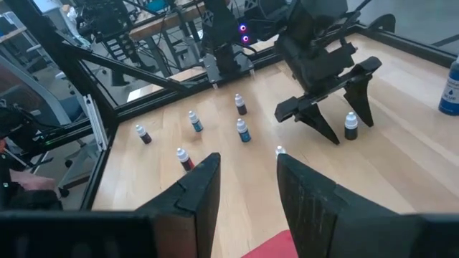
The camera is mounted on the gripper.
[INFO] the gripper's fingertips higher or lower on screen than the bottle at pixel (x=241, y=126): lower
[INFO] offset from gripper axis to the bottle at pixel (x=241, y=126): right by 11 millimeters; down by 89 millimeters
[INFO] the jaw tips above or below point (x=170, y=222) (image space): above
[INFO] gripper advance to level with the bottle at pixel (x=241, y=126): 302 millimeters
